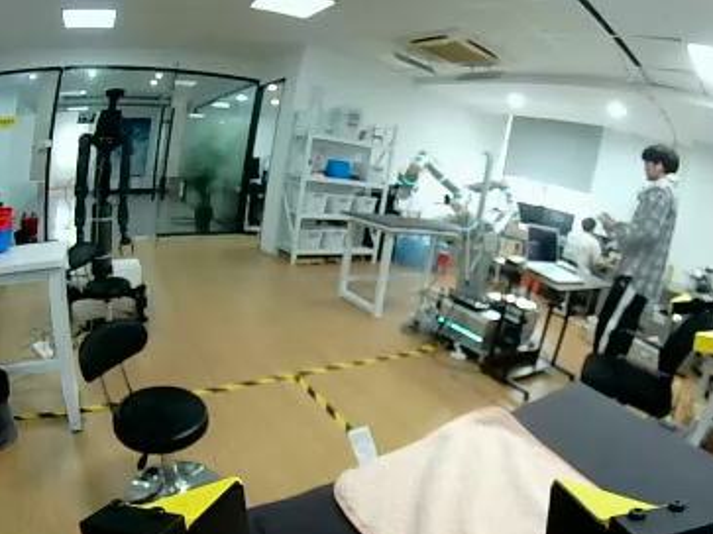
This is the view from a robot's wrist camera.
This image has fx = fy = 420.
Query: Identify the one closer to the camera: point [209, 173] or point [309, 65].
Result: point [309, 65]
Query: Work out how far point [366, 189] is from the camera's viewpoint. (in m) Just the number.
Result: 4.08
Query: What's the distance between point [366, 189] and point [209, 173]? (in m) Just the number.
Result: 1.74
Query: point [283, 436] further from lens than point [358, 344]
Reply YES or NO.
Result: NO.
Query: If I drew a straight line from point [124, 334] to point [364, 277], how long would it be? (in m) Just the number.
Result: 2.46
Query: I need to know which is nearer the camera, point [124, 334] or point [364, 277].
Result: point [124, 334]
